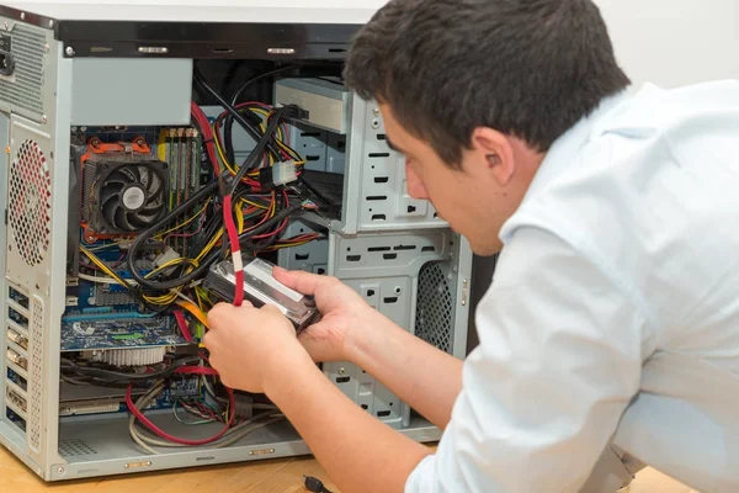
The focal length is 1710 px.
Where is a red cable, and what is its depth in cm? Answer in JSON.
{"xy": [234, 249], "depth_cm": 156.1}
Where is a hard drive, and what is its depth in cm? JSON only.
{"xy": [261, 290], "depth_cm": 167.1}
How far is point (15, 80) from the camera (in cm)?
175.5
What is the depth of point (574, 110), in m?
1.306
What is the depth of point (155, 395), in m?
1.935
